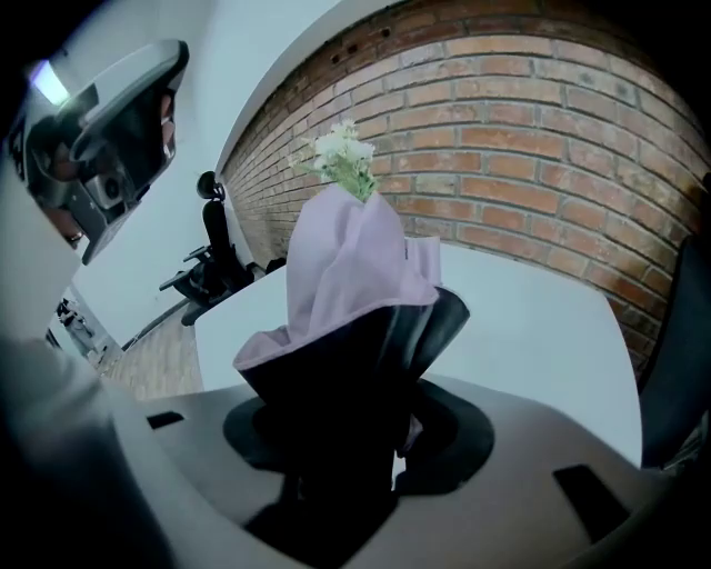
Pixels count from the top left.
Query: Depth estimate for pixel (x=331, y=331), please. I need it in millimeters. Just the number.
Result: 61
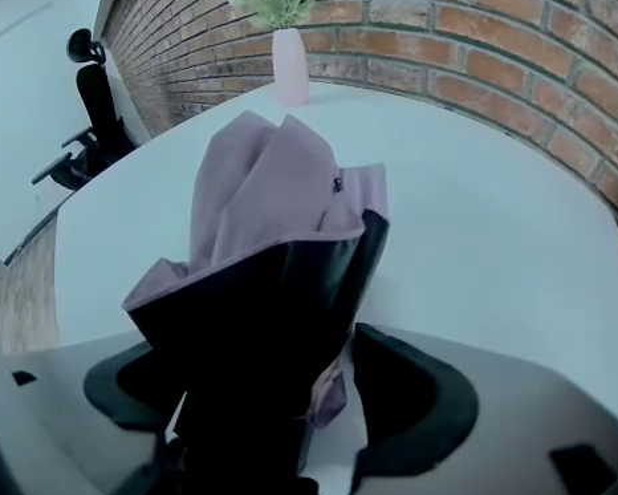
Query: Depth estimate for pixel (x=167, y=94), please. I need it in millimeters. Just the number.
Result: 821
